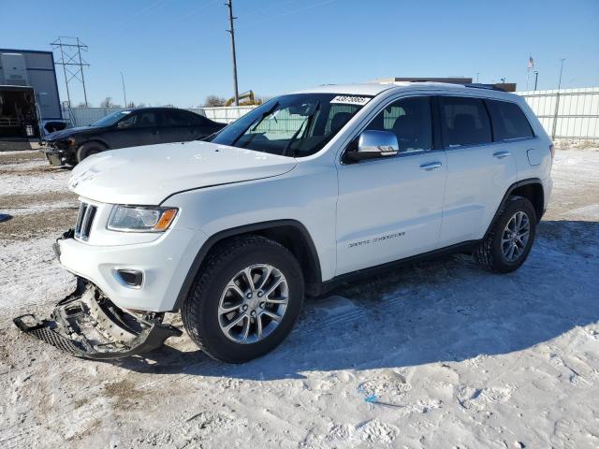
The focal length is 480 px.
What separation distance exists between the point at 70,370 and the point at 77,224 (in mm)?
972

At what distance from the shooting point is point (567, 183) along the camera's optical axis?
10672mm

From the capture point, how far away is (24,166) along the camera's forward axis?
13969 millimetres

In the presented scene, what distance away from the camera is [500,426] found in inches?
104

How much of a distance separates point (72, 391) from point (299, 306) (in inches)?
60.4

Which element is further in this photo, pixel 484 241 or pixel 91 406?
pixel 484 241

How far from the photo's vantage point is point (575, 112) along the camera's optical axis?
19.9m

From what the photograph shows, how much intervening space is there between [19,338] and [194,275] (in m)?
1.72

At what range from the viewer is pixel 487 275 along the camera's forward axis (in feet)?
16.2

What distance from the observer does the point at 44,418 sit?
2.70m

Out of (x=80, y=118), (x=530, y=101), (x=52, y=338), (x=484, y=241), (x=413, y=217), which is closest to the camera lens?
(x=52, y=338)

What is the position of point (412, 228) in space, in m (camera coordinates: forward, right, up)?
(3.93, 0.93, -0.03)

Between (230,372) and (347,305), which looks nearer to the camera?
(230,372)

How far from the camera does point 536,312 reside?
4.04 m

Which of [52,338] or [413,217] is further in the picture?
[413,217]

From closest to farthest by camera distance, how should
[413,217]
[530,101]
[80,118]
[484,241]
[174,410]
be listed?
[174,410] < [413,217] < [484,241] < [530,101] < [80,118]

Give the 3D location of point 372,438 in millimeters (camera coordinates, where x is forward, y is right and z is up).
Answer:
(2541, 391, -1138)

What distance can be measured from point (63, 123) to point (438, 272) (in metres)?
22.3

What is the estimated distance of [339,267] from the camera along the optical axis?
140 inches

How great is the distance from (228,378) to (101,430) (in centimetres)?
80

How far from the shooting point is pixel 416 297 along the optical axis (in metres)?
4.33

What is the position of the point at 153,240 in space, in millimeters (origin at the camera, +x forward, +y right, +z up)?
(2766, -848, -95)

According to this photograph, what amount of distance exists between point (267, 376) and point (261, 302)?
0.48 metres
